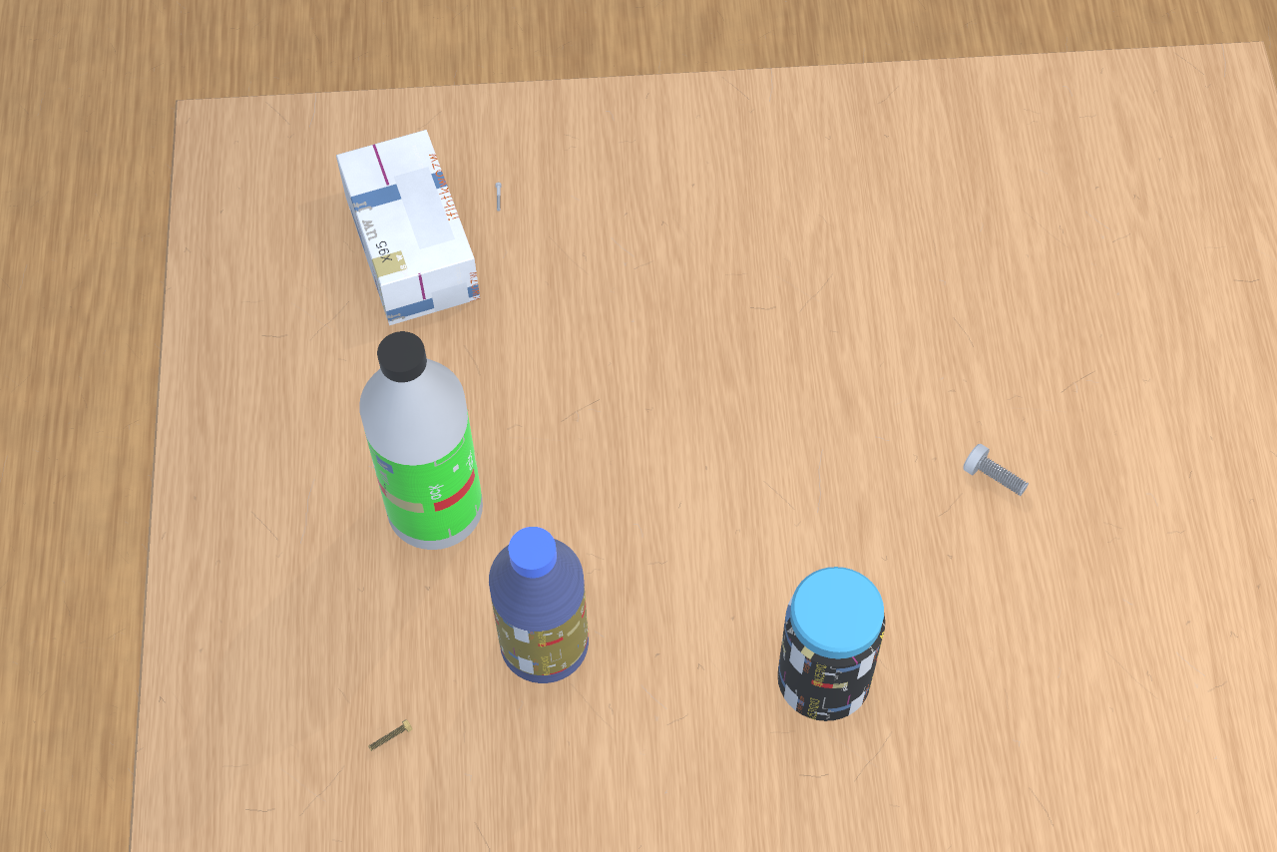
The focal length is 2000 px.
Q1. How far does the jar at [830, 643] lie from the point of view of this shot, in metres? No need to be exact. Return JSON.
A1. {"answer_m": 1.3}

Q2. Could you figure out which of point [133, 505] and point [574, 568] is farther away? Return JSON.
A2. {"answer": "point [133, 505]"}

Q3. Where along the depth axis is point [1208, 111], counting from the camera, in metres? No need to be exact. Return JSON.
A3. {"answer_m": 1.6}

